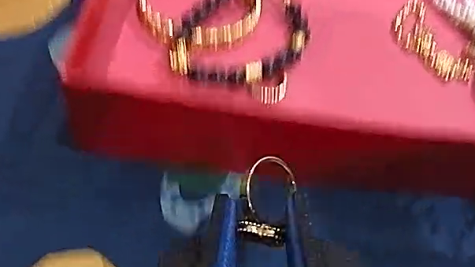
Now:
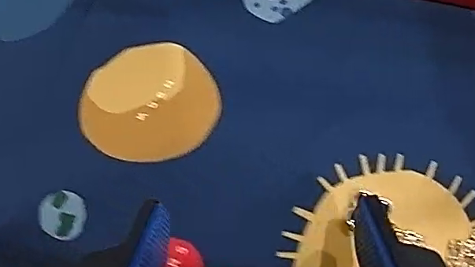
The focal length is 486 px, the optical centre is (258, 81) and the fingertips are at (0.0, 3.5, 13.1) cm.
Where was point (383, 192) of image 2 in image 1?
out of view
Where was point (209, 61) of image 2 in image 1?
out of view
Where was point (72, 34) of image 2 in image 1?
out of view
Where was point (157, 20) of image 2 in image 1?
[73, 224]
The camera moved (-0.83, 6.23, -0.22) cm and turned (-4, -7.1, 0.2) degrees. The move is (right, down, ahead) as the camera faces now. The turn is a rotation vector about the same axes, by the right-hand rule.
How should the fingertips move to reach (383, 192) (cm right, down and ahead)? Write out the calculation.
Same point in image 1: out of view, so can't triangulate
Estimated depth ≈ 14.3 cm
Right of the camera ≈ 3.8 cm
Down from the camera ≈ 3.4 cm
From the fingertips = (right, down, depth) − fingertips = (3.8, 3.4, 14.3) − (0.0, 3.5, 13.1) = (3.8, -0.1, 1.2) cm
Would the fingertips close on that exact spot? maybe
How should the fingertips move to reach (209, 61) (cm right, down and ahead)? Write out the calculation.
Same point in image 1: out of view, so can't triangulate
Estimated depth ≈ 16.5 cm
Right of the camera = (x − centre x) × depth / focal length = (209 − 258) × 16.5 / 486 = -1.7 cm
Down from the camera = (y − centre y) × depth / focal length = (61 − 81) × 16.5 / 486 = -0.7 cm
From the fingertips = (right, down, depth) − fingertips = (-1.7, -0.7, 16.5) − (0.0, 3.5, 13.1) = (-1.7, -4.2, 3.4) cm
Would the fingertips close on that exact spot? no
